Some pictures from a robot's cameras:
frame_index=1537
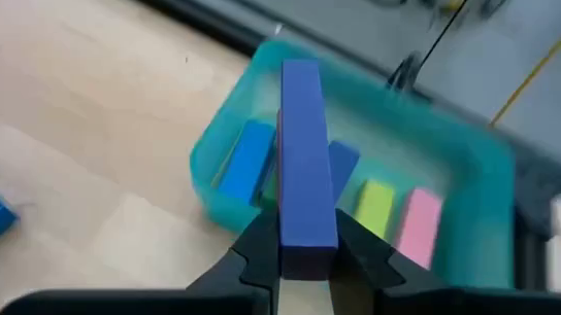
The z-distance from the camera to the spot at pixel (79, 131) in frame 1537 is 234 mm.
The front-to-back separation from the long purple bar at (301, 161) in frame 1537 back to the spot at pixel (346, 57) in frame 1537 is 1513 mm.
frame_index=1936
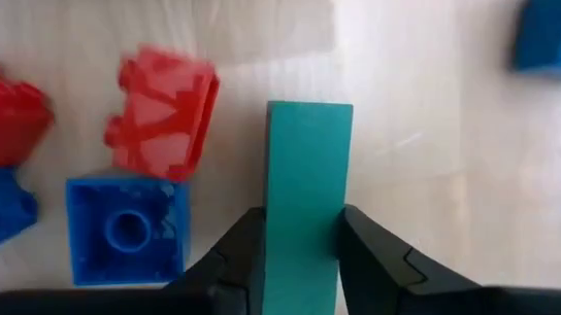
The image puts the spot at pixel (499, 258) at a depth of 137 mm.
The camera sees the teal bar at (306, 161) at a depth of 95 mm.
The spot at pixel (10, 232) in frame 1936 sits 96 mm from the camera.
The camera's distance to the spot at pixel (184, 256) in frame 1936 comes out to 100 mm.
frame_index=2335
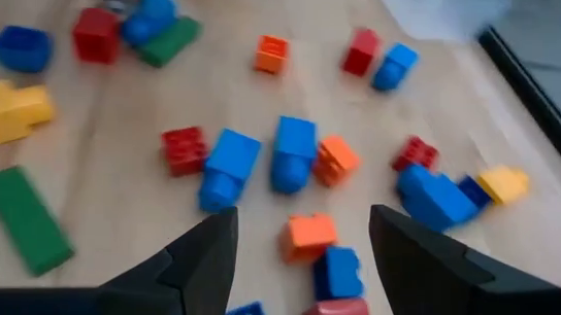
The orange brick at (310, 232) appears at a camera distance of 223 mm.
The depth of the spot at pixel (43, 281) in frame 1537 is 184 mm.
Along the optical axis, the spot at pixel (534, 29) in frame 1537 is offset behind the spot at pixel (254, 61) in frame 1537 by 1964 mm.
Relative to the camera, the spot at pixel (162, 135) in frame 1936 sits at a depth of 85 mm.
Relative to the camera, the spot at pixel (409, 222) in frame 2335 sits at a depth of 92 mm.
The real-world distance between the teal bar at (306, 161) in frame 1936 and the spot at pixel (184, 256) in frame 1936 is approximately 47 mm.
